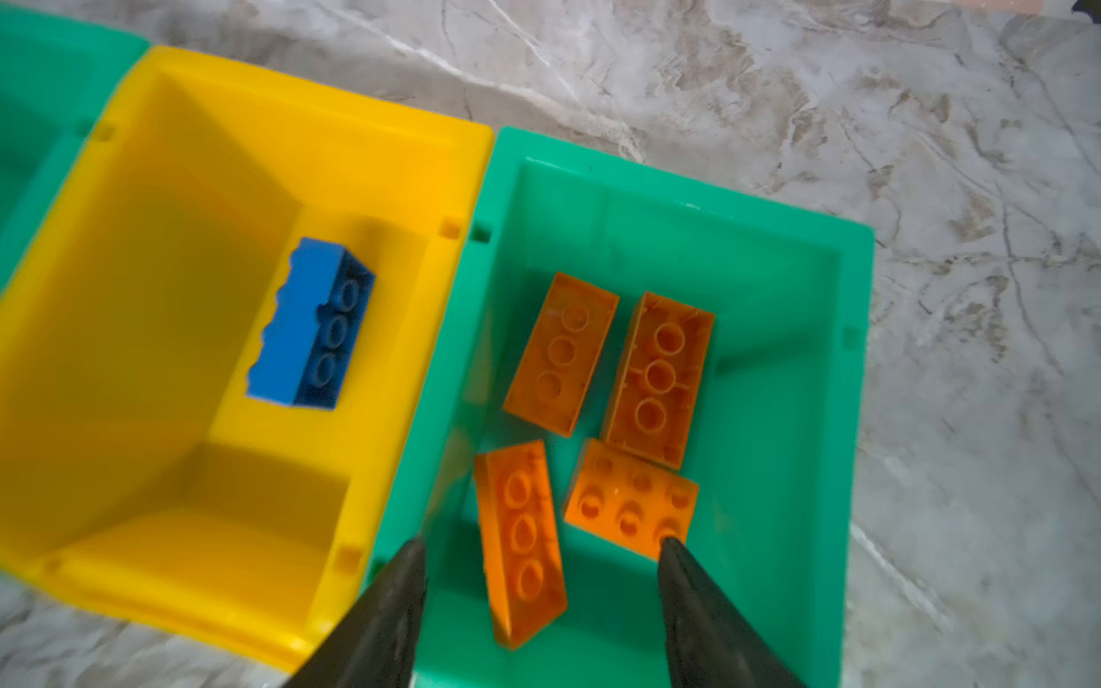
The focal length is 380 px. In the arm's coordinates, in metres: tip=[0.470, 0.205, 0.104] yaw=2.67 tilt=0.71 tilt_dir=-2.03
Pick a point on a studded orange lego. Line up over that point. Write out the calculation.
Studded orange lego: pixel (525, 581)
Where the gripper would land: (545, 518)
Error right in the picture ≈ -0.008 m
Error up in the picture ≈ -0.020 m
Picture right, in the arm's axes = (cos(yaw), sin(yaw)) = (cos(2.67), sin(2.67)) = (-0.891, 0.454)
Picture up, in the arm's axes = (-sin(yaw), cos(yaw)) = (-0.454, -0.891)
Move = error right · picture right + error up · picture up = -0.008 · (-0.891, 0.454) + (-0.020) · (-0.454, -0.891) = (0.016, 0.014) m
Target = tip + move = (0.470, 0.205) + (0.016, 0.014) = (0.486, 0.219) m
Distance to move = √(0.016² + 0.014²) = 0.021 m
Lined up before the move (within 0.02 m)? 0.021 ≥ 0.02, so no
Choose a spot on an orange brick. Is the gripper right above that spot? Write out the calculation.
Orange brick: pixel (651, 405)
Where the gripper would land: (545, 518)
Error right in the picture ≈ 0.043 m
Error up in the picture ≈ 0.042 m
Picture right, in the arm's axes = (cos(yaw), sin(yaw)) = (cos(2.67), sin(2.67)) = (-0.891, 0.454)
Picture up, in the arm's axes = (-sin(yaw), cos(yaw)) = (-0.454, -0.891)
Move = error right · picture right + error up · picture up = 0.043 · (-0.891, 0.454) + 0.042 · (-0.454, -0.891) = (-0.057, -0.018) m
Target = tip + move = (0.470, 0.205) + (-0.057, -0.018) = (0.413, 0.187) m
Distance to move = √((-0.057)² + (-0.018)²) = 0.060 m
Lined up (within 0.02 m)? 0.060 ≥ 0.02, so no
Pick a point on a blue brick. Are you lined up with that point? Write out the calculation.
Blue brick: pixel (296, 376)
Where the gripper would land: (545, 518)
Error right in the picture ≈ -0.099 m
Error up in the picture ≈ 0.049 m
Picture right, in the arm's axes = (cos(yaw), sin(yaw)) = (cos(2.67), sin(2.67)) = (-0.891, 0.454)
Picture up, in the arm's axes = (-sin(yaw), cos(yaw)) = (-0.454, -0.891)
Move = error right · picture right + error up · picture up = -0.099 · (-0.891, 0.454) + 0.049 · (-0.454, -0.891) = (0.066, -0.089) m
Target = tip + move = (0.470, 0.205) + (0.066, -0.089) = (0.536, 0.116) m
Distance to move = √(0.066² + (-0.089)²) = 0.111 m
Lined up (within 0.02 m)? 0.111 ≥ 0.02, so no
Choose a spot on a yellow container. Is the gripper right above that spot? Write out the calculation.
Yellow container: pixel (192, 505)
Where the gripper would land: (545, 518)
Error right in the picture ≈ -0.153 m
Error up in the picture ≈ 0.001 m
Picture right, in the arm's axes = (cos(yaw), sin(yaw)) = (cos(2.67), sin(2.67)) = (-0.891, 0.454)
Picture up, in the arm's axes = (-sin(yaw), cos(yaw)) = (-0.454, -0.891)
Move = error right · picture right + error up · picture up = -0.153 · (-0.891, 0.454) + 0.001 · (-0.454, -0.891) = (0.136, -0.070) m
Target = tip + move = (0.470, 0.205) + (0.136, -0.070) = (0.606, 0.135) m
Distance to move = √(0.136² + (-0.070)²) = 0.153 m
Lined up (within 0.02 m)? 0.153 ≥ 0.02, so no
